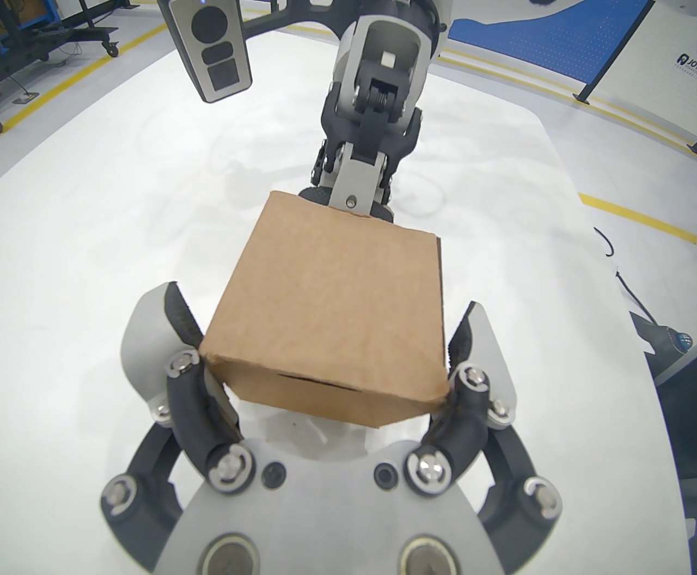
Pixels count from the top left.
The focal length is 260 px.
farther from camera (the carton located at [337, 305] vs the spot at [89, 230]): The spot at [89, 230]
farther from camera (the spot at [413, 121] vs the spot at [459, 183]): The spot at [459, 183]
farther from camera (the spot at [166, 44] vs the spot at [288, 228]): The spot at [166, 44]
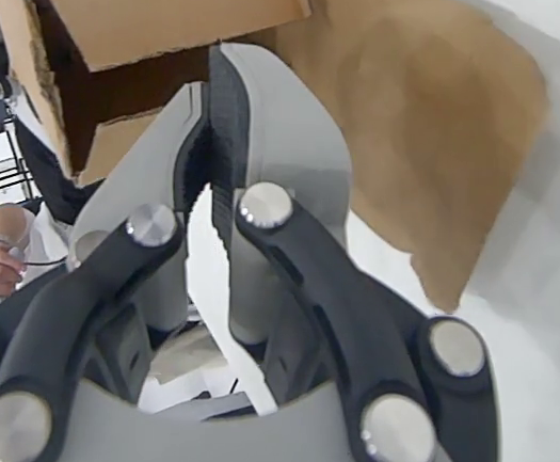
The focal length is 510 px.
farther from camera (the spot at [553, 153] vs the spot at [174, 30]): The spot at [174, 30]
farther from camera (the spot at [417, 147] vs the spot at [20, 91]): The spot at [20, 91]
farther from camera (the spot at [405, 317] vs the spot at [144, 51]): The spot at [144, 51]
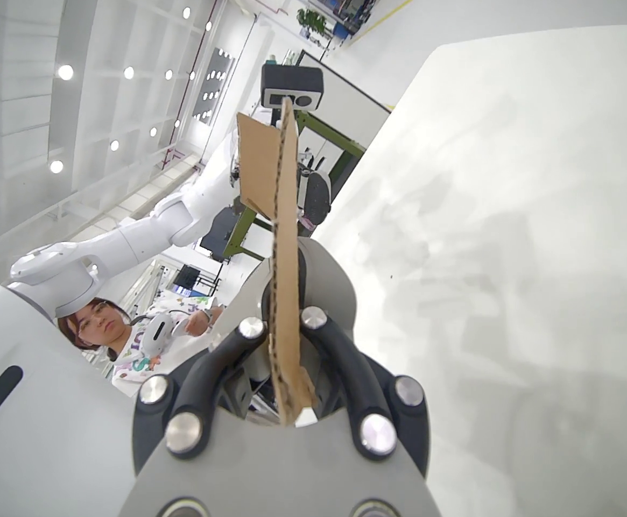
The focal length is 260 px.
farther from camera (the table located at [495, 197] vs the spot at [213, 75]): The spot at [213, 75]
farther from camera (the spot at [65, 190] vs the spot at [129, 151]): The spot at [129, 151]
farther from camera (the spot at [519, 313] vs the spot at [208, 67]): The spot at [208, 67]
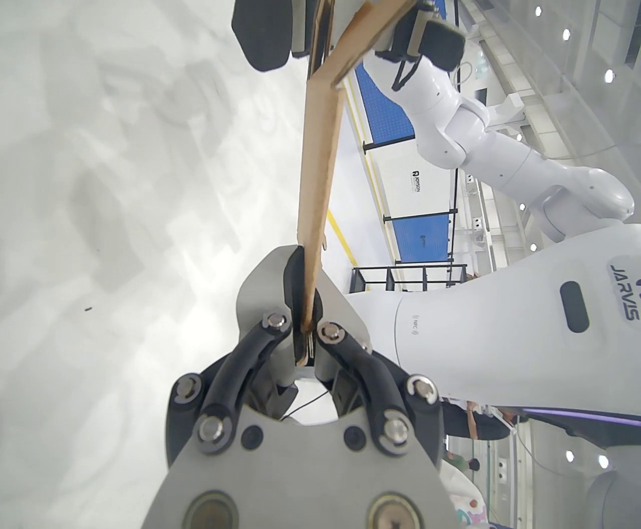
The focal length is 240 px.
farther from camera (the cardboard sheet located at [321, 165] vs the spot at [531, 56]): The spot at [531, 56]
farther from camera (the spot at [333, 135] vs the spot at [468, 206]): The spot at [468, 206]
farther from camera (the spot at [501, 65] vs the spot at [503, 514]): The spot at [501, 65]
